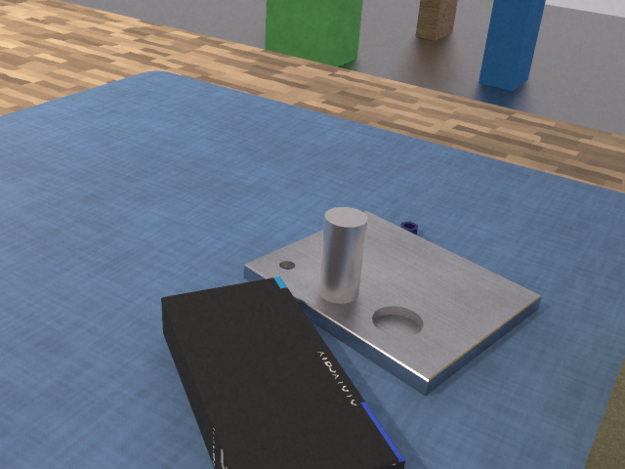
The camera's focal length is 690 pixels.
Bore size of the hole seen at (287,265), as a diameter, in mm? 8 mm.
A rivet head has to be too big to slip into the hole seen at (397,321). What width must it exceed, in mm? 23 mm.
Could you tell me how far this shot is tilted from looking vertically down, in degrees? 61°.
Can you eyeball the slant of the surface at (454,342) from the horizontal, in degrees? 0°.
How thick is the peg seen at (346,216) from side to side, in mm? 19 mm.
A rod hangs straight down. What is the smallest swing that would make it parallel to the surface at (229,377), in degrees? 90°.
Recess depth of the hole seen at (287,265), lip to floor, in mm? 4 mm.
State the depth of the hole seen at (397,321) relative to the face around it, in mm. 5 mm.
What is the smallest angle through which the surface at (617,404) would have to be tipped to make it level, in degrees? 90°.
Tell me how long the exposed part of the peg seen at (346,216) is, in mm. 40 mm.
